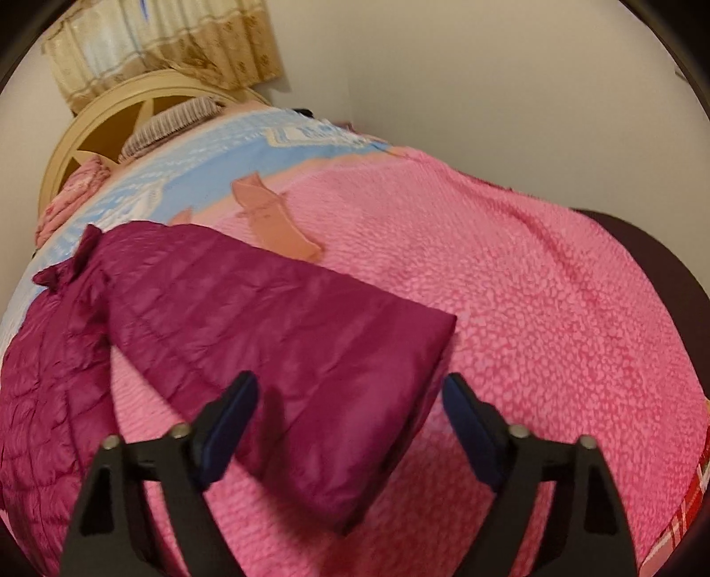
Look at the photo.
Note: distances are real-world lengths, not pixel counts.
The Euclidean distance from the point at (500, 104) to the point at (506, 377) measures 116 cm.
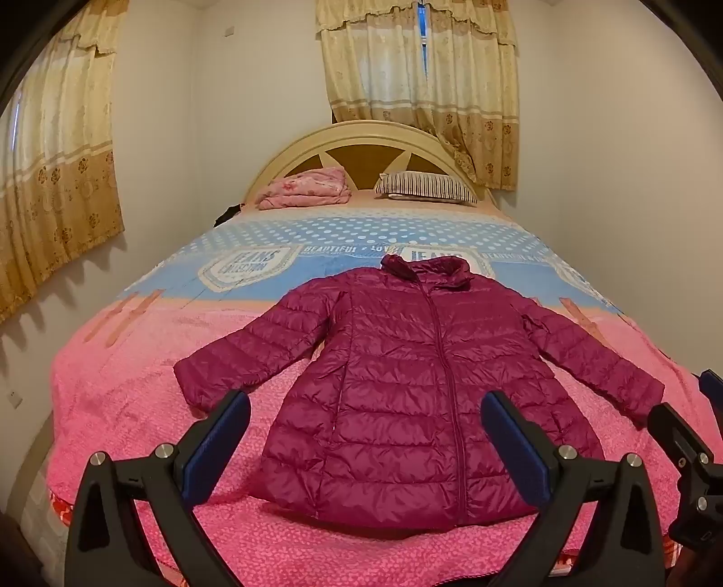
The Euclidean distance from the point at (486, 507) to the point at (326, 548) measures 18 cm.
